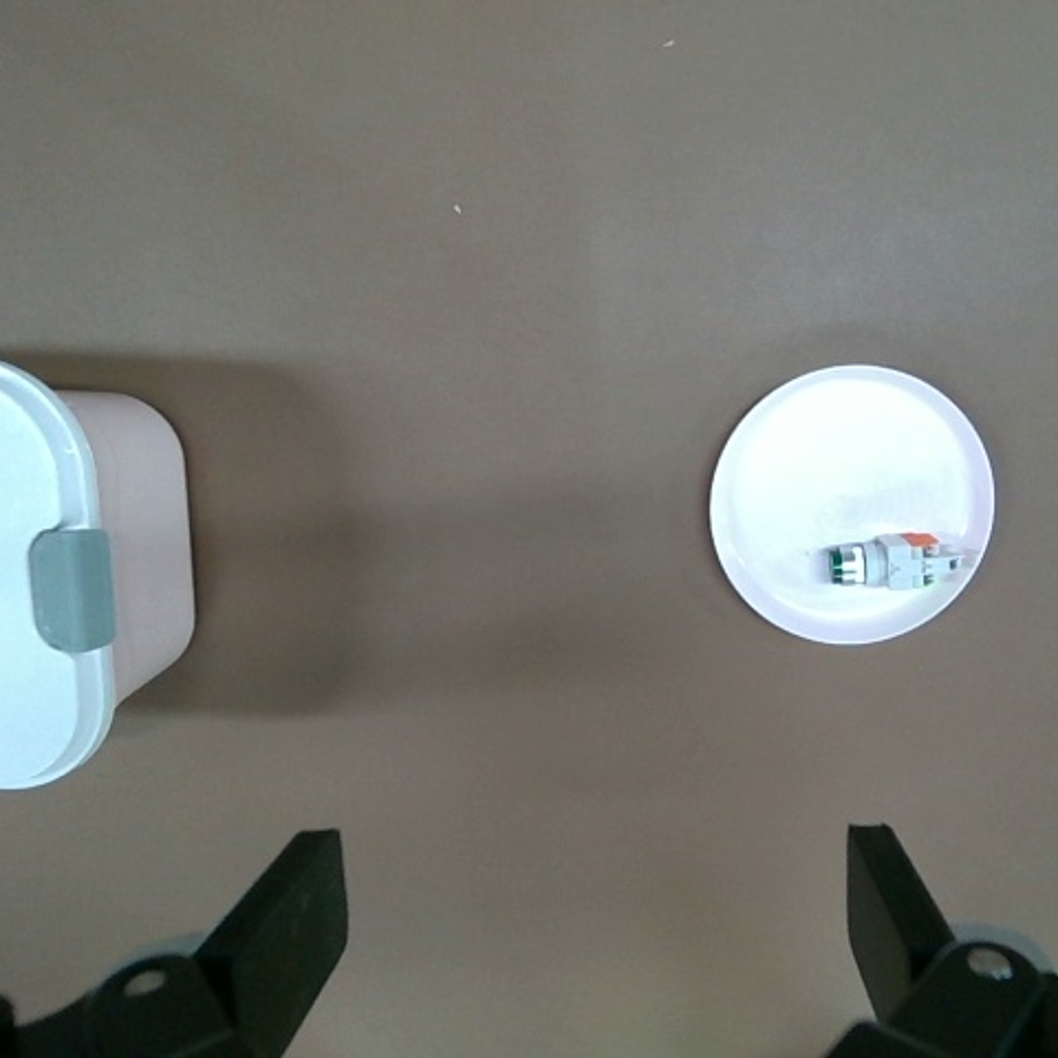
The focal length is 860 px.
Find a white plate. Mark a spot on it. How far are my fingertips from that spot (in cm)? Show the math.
Where the fingertips would meet: at (596, 843), depth ≈ 16.4 cm
White plate: at (856, 452), depth ≈ 56.5 cm
Forward = object depth − fingertip depth = 56.5 − 16.4 = 40.1 cm
Right of the fingertips ≈ 14.6 cm
Down from the fingertips ≈ -11.2 cm
Total distance = √(forward² + right² + down²) = √(40.1² + 14.6² + (-11.2)²) = 44.1 cm
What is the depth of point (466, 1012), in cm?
65.8
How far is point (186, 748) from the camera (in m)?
0.63
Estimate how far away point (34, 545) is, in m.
0.44
